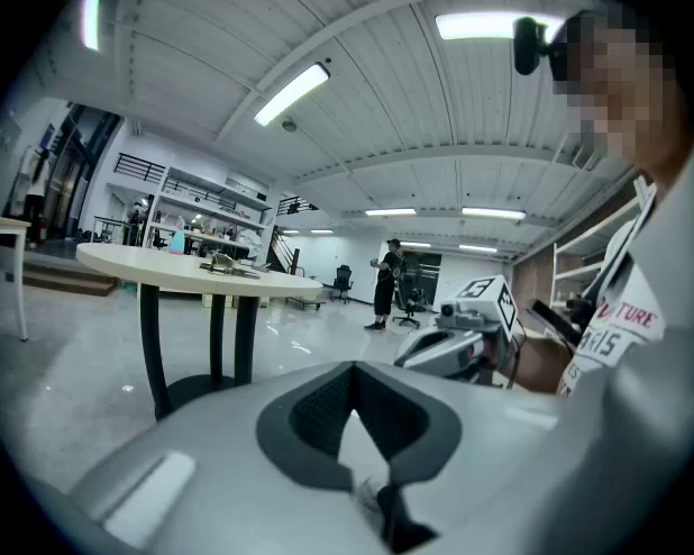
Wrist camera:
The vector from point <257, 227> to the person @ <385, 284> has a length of 2.48 metres.
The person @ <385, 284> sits 2.67 metres from the camera.
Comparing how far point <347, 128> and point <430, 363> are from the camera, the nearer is point <430, 363>.
